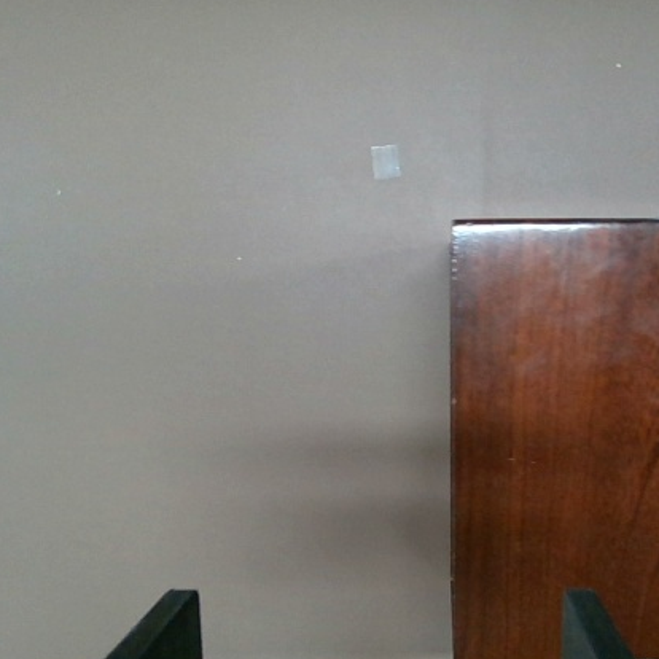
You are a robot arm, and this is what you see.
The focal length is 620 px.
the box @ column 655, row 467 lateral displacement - Right: 16.0 centimetres.
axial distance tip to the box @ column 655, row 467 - 23.1 centimetres.
